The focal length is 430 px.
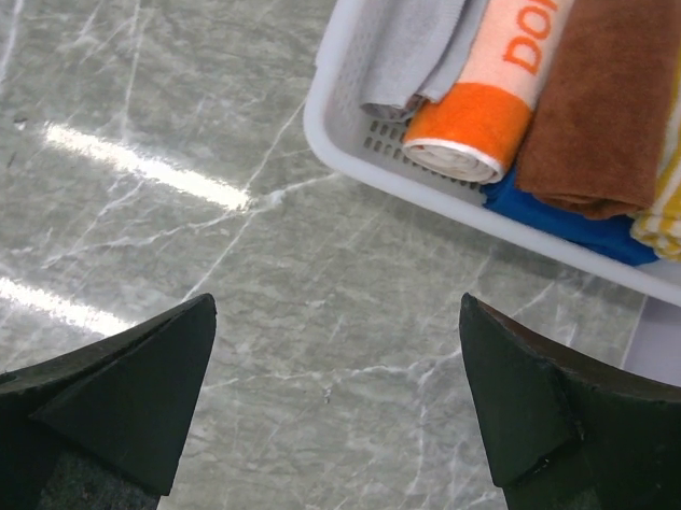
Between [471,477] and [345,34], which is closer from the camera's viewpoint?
[345,34]

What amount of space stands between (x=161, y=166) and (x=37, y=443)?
13.92 inches

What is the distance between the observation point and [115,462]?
89 mm

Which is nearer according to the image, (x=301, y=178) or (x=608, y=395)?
(x=608, y=395)

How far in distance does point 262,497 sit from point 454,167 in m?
0.343

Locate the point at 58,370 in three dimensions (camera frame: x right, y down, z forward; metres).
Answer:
(-0.055, 0.023, 0.084)

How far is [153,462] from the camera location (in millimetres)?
106

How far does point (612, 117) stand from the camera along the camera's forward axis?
269 mm

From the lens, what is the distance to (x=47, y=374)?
0.082m

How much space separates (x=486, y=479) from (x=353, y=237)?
263 mm

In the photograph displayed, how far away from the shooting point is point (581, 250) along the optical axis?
0.293m

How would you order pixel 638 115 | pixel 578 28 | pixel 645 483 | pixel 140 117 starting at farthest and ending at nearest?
pixel 140 117
pixel 578 28
pixel 638 115
pixel 645 483

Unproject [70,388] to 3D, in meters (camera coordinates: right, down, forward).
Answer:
(-0.048, 0.024, 0.076)

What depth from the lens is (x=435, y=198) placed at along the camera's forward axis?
28.7 cm

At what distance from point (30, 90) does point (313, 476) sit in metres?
0.431

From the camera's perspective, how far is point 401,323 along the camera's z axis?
0.394m

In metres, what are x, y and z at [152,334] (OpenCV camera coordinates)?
(-0.047, 0.020, 0.107)

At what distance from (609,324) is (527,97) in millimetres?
242

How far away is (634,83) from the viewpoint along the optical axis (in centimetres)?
26.7

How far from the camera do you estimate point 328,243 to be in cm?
39.1

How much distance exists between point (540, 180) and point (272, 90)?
0.804ft

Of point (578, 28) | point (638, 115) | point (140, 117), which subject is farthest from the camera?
point (140, 117)

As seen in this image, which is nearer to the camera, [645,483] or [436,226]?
[645,483]
